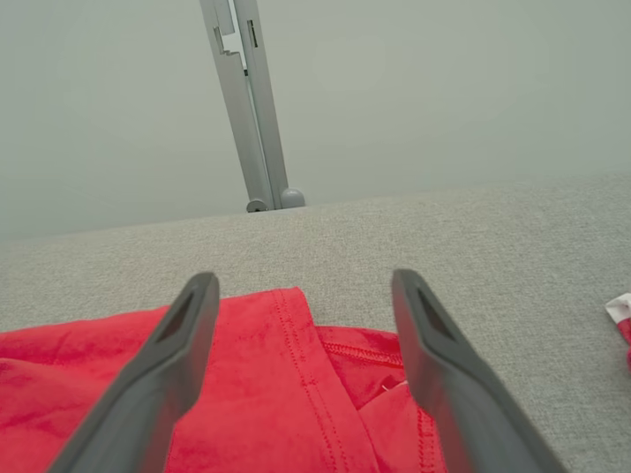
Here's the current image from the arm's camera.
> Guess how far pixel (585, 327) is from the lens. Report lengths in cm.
Somewhere near 24.3 centimeters.
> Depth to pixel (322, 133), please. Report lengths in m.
Somewhere near 0.679 meters.
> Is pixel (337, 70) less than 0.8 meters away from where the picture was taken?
yes
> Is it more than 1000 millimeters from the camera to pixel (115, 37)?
no
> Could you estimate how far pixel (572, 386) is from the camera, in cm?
Looks like 21.3 centimeters.
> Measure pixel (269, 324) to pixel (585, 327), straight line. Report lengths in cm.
17.2 centimeters
